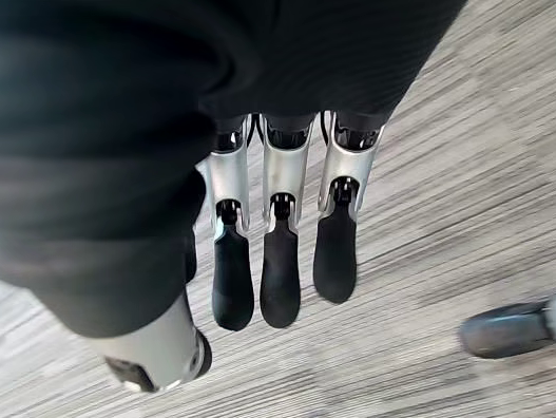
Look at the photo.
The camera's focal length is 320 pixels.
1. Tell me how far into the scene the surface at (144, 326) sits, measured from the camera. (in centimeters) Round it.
6 cm
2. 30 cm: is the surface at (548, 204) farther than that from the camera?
yep
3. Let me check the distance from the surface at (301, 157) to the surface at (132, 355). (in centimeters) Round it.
10 cm
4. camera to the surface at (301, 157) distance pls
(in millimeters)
137 mm
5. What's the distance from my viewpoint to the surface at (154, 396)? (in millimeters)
749 mm
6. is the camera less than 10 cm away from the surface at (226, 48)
yep
